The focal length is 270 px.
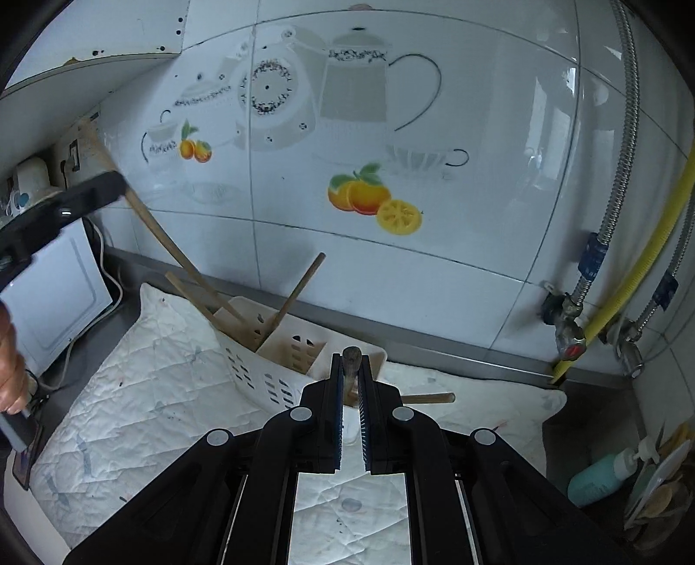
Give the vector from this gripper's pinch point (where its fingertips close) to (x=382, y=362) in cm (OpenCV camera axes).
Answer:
(3.5, 3.0, 13.2)

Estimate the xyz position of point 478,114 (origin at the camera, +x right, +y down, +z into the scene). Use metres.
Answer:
(0.117, -0.161, 0.175)

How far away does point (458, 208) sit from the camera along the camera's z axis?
23.4 cm

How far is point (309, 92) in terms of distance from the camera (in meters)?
0.205

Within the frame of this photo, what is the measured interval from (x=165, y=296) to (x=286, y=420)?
1.544 feet

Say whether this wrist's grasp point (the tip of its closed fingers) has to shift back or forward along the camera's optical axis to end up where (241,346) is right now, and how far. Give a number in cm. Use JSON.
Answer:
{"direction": "forward", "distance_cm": 12.8}

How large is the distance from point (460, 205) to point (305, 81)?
7.79 inches

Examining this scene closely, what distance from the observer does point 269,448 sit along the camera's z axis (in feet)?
0.200

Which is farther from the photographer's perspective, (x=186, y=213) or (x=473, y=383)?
(x=186, y=213)

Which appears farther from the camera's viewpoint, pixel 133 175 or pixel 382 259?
pixel 133 175

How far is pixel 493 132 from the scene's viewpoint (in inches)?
7.10

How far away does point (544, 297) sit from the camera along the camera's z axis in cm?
25.1

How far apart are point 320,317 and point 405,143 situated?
0.234 metres

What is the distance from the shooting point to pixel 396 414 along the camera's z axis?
77mm

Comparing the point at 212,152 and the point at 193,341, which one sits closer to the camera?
the point at 212,152

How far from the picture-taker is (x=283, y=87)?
0.206 m

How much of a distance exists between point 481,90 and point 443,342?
29.3 cm

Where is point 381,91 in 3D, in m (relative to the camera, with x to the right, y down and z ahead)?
(0.031, -0.185, 0.190)

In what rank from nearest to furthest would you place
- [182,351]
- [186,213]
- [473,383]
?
[473,383] → [186,213] → [182,351]

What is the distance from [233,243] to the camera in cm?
34.5

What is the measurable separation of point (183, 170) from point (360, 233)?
268 mm

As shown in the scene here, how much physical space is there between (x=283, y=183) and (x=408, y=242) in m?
0.151

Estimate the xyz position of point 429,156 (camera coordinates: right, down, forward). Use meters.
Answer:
(0.077, -0.128, 0.215)

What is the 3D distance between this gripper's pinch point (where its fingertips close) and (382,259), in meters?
0.186

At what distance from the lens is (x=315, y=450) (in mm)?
68

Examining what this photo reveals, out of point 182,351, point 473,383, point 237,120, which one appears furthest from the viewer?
point 182,351

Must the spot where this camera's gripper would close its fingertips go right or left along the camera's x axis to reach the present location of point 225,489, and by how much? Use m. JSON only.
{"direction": "left", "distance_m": 0.033}
